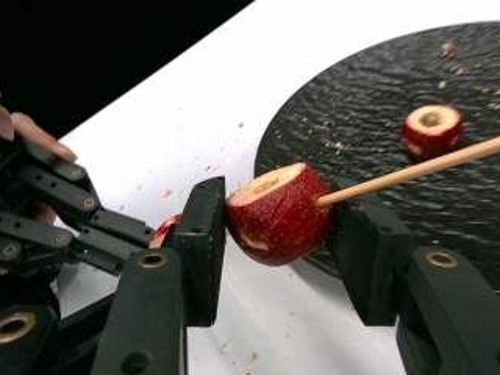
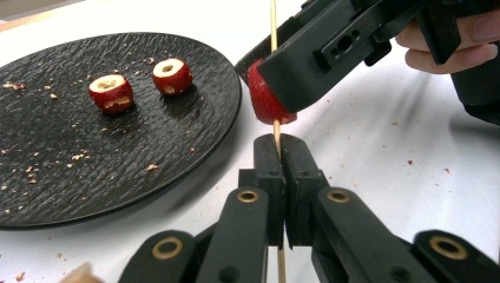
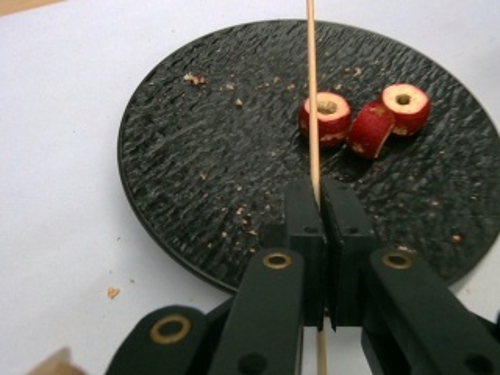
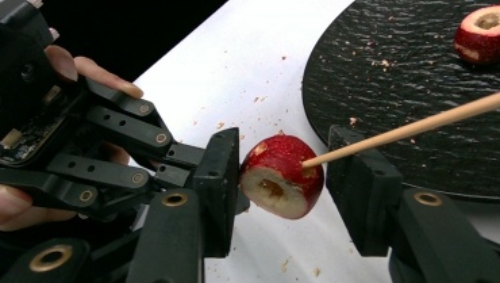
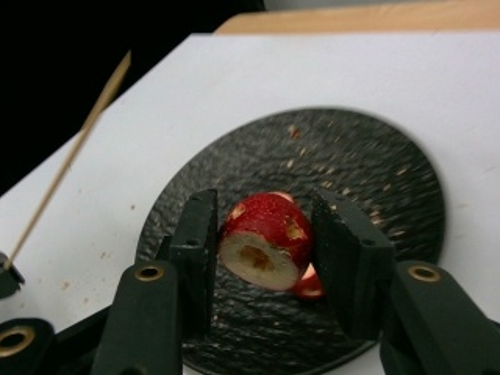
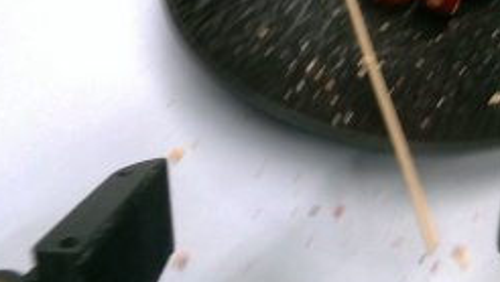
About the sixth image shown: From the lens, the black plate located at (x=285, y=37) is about 194 millimeters away.
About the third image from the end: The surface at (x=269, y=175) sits 92 millimeters from the camera.
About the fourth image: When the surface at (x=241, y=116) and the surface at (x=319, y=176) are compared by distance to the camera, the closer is the surface at (x=319, y=176).
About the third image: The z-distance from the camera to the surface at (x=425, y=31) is 282 millimeters.
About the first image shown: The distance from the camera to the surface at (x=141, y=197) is 310 millimeters.
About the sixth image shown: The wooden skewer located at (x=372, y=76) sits 182 millimeters from the camera.
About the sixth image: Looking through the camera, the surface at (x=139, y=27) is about 215 millimeters away.
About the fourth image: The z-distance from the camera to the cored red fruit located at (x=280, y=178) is 90 millimeters.
